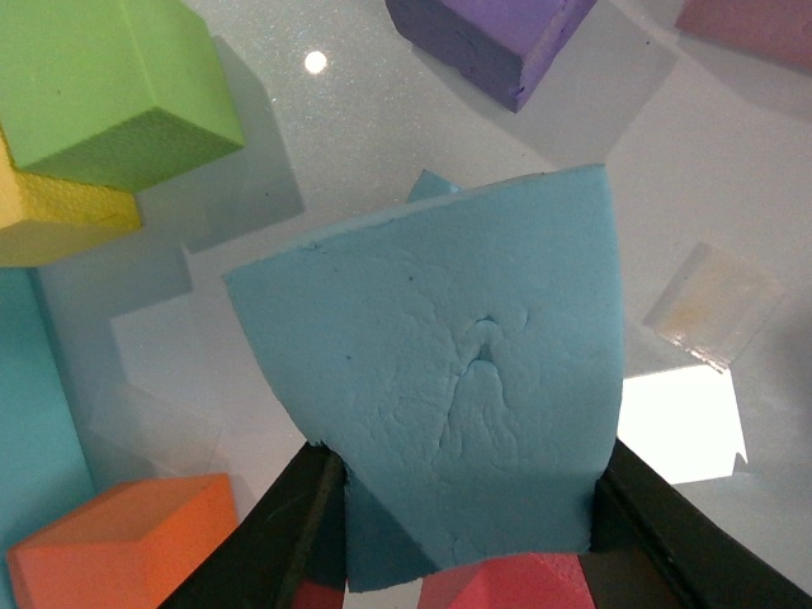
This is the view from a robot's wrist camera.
The held block width? [cm]
5.5 cm
